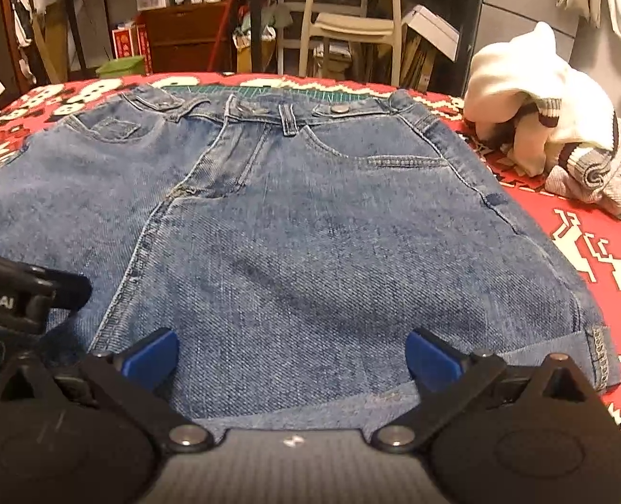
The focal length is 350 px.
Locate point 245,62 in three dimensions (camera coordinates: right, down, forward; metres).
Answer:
(-0.309, -0.926, 1.529)

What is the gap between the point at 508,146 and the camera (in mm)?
309

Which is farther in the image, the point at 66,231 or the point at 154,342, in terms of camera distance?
the point at 66,231

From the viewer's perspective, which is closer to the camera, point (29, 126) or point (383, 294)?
point (383, 294)

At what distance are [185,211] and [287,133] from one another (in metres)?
0.128

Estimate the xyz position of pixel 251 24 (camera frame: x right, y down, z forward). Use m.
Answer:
(-0.249, -1.008, 1.323)

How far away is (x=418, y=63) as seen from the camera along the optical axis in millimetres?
1418

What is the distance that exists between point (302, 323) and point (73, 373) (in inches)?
4.04

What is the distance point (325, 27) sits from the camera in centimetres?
107.8

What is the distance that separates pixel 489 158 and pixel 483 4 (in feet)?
4.338

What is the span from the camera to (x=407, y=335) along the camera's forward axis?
13.9 cm

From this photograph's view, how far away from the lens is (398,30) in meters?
0.990

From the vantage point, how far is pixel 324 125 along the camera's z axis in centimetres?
29.7

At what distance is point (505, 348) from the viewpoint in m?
0.148

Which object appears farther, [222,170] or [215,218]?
[222,170]

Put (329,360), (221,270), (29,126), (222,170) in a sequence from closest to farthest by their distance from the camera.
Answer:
(329,360) < (221,270) < (222,170) < (29,126)

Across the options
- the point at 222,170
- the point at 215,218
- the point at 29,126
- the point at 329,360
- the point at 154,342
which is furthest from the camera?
the point at 29,126

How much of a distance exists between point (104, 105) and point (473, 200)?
36.7 cm

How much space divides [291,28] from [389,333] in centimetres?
187.6

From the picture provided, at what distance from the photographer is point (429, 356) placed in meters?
0.113

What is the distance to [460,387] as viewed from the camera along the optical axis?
0.240ft

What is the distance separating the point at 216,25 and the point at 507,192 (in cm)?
167.0

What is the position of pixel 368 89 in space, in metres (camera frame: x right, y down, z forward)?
(0.075, -0.206, 0.412)
